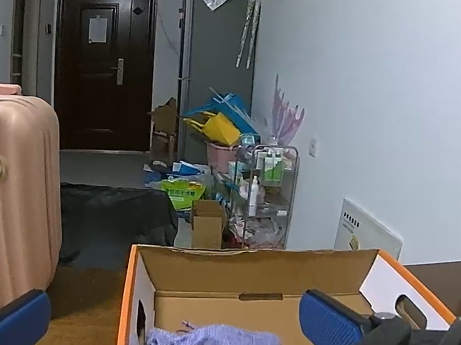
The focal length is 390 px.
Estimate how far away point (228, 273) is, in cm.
47.5
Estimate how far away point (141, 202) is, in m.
1.195
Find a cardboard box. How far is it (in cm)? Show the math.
Position in the image: (208, 214)
Edges: (191, 224), (224, 224)
Span in the image = 224 - 191 = 33 px
Actual span ~ 18.1 cm
Distance = focal length * actual span / span in the image = 390 * 18.1 / 33 = 213.9 cm
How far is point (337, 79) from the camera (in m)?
1.554
